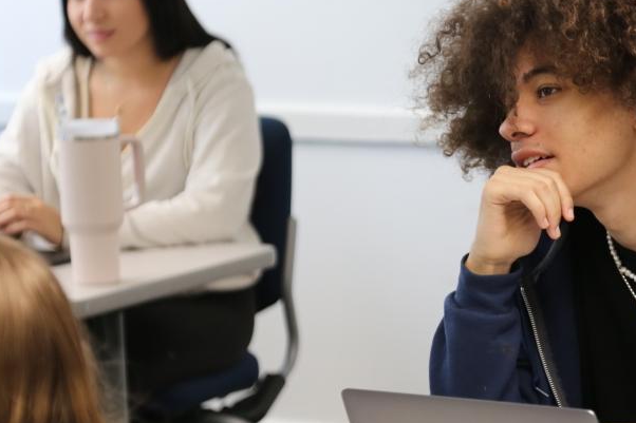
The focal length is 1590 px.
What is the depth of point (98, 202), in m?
2.69
